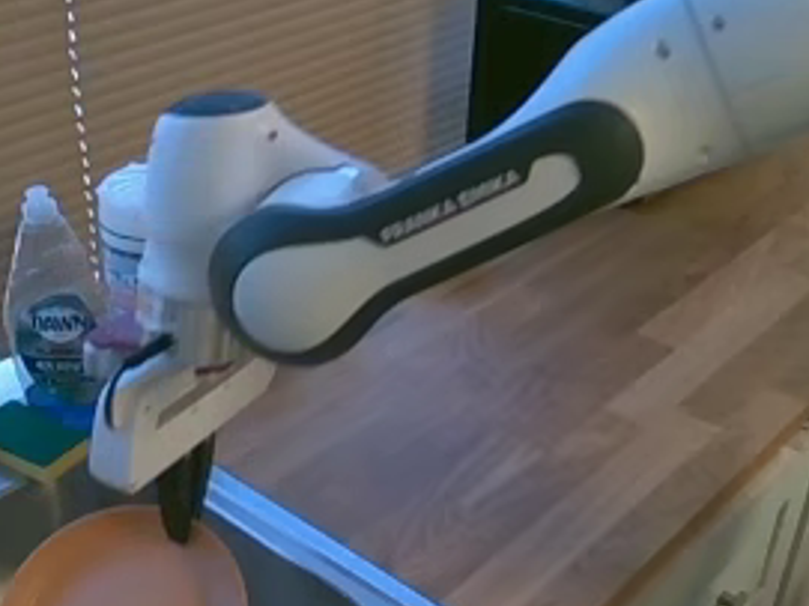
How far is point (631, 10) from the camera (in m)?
0.69
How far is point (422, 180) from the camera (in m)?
0.67
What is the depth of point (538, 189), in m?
0.66
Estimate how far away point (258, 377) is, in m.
0.93
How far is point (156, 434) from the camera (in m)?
0.82
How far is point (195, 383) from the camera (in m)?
0.85
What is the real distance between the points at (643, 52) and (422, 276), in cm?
17.2
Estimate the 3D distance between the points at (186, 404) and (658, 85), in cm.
37.8
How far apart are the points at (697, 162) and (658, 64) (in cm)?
6.4
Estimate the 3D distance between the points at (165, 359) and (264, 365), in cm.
13.3
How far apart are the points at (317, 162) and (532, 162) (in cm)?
16.7
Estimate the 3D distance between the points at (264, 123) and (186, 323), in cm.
14.7
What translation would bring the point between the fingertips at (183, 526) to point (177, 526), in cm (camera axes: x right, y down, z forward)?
-0.4, -0.2, -0.9
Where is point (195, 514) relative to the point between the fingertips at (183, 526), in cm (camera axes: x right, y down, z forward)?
1.0, -1.1, -1.2
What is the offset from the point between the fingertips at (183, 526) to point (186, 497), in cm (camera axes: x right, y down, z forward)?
0.4, -2.9, -3.3
